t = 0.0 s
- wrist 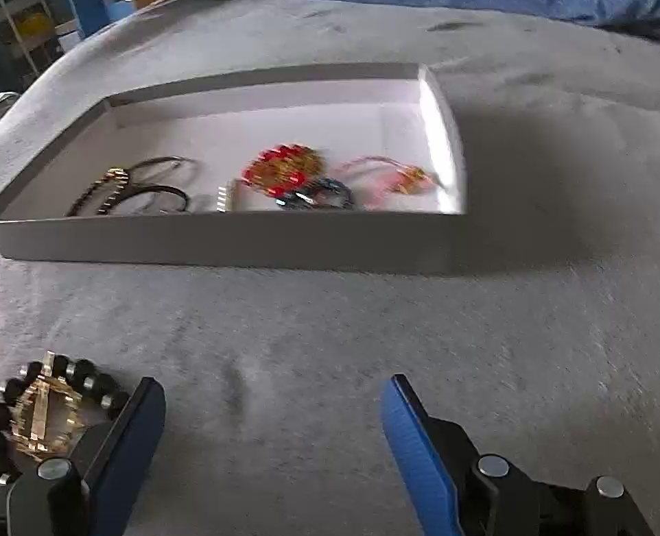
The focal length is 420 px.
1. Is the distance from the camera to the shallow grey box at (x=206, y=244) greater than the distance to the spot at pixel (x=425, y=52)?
no
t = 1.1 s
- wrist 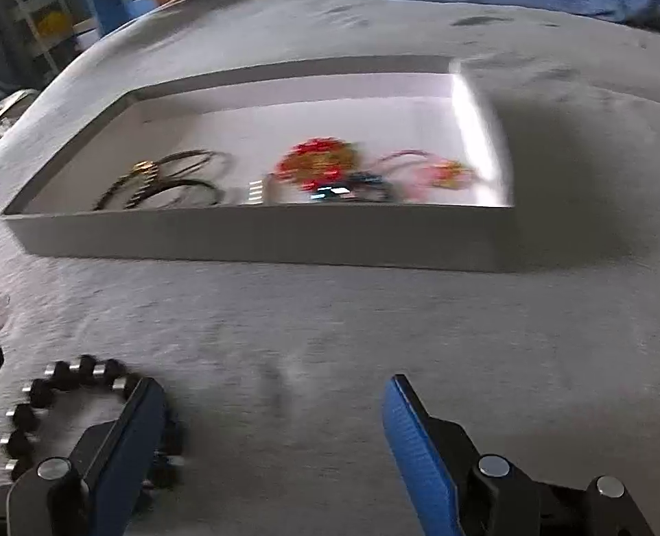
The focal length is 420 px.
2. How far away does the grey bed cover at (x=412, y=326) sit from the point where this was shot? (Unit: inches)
about 6.6 in
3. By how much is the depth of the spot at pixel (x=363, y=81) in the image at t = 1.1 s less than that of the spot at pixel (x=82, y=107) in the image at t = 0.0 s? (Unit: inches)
4.5 in
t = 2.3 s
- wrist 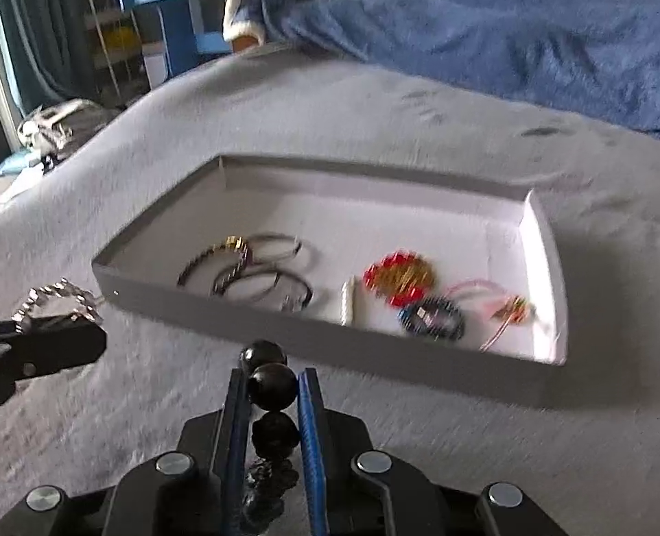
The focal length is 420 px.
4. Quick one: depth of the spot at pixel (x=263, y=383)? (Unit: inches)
about 4.5 in
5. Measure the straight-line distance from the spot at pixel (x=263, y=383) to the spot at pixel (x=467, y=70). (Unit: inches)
about 35.1 in
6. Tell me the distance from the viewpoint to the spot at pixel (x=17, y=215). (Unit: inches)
about 14.2 in
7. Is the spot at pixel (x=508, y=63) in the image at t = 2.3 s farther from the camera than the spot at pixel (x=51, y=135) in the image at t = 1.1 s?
yes
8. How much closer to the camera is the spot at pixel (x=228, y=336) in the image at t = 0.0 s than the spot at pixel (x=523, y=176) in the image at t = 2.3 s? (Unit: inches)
10.0 in
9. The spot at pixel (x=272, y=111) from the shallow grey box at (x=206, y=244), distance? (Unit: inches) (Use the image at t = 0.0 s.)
about 7.0 in
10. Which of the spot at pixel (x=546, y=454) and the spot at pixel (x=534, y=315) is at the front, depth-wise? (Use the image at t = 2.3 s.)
the spot at pixel (x=546, y=454)
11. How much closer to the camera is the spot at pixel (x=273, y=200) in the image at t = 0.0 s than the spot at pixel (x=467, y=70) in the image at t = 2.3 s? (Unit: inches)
22.4 in
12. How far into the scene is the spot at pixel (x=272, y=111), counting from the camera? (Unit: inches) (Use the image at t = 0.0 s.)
about 12.9 in
